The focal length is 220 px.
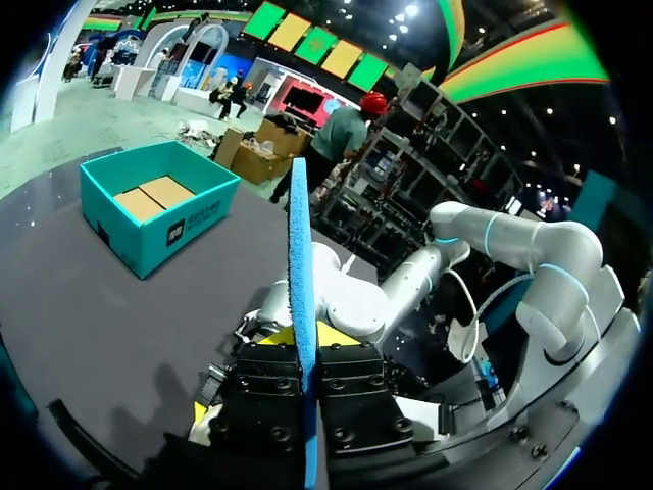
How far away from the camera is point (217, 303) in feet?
1.35

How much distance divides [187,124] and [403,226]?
3.82 m

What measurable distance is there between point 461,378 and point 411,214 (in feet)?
5.73

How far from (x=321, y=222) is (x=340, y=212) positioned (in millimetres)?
232

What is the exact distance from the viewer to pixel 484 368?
0.80 m

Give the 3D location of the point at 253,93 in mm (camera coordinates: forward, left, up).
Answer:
(5130, 1954, 4526)

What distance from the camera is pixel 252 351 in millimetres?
83

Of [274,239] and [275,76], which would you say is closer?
[274,239]

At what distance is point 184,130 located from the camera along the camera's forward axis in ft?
8.78

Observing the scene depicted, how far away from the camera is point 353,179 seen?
7.178 feet

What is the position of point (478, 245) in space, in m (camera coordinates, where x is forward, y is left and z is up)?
(0.385, -0.354, -0.003)

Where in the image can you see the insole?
[299,265]

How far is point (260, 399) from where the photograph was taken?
6.0 centimetres

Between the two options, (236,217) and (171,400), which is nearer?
(171,400)

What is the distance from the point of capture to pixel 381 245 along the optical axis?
2.47 m

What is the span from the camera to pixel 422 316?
240.9 centimetres

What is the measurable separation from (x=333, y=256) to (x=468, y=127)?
2.21 meters

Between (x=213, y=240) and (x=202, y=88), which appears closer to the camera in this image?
(x=213, y=240)
